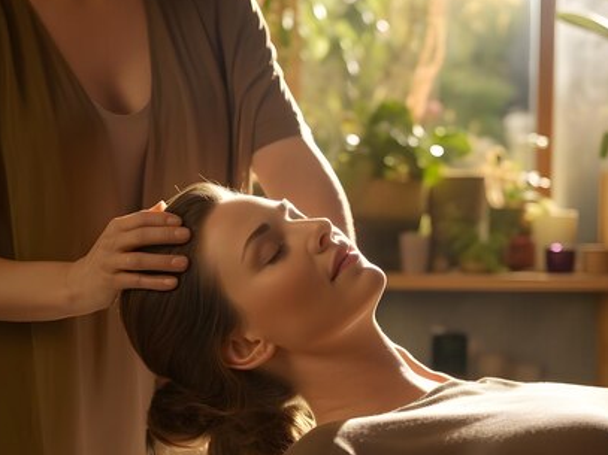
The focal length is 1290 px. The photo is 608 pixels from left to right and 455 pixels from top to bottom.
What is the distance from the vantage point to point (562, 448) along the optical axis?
126cm

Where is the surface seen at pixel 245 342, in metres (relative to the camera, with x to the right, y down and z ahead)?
(-0.07, 0.14, 1.57)

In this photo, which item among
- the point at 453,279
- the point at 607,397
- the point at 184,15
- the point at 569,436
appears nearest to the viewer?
the point at 569,436

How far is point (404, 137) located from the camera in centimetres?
359

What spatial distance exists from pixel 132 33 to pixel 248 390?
20.8 inches

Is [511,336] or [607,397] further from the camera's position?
[511,336]

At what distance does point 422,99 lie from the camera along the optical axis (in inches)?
157

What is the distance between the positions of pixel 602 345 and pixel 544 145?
630 mm

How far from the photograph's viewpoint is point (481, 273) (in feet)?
11.7

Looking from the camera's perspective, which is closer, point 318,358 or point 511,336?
point 318,358

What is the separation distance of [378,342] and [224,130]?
16.2 inches

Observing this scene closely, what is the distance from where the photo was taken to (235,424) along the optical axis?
5.24 ft

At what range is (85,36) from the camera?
175 centimetres

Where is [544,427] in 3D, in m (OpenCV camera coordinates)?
(0.24, 0.20, 1.29)

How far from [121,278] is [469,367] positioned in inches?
97.7

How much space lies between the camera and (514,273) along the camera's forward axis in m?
3.58

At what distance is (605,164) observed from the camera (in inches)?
149

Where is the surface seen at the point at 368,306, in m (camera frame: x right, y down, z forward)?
(0.08, 0.10, 1.55)

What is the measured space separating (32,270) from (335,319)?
358mm

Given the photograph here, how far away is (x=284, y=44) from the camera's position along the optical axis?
12.2ft

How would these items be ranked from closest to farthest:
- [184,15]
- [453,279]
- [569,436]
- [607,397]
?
[569,436] → [607,397] → [184,15] → [453,279]

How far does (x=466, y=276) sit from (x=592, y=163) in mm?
602

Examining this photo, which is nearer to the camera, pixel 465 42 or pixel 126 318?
pixel 126 318
